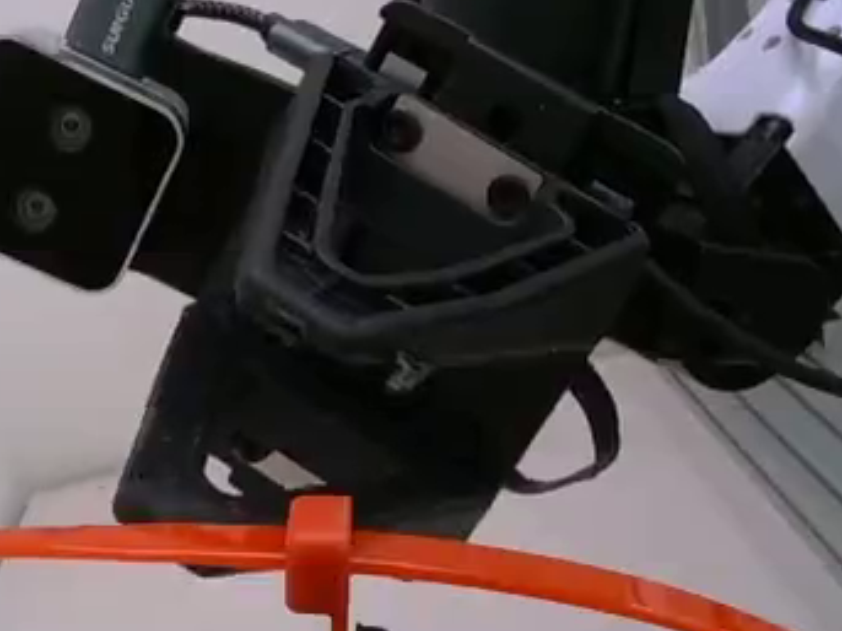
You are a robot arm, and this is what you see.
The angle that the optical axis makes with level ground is 21 degrees.
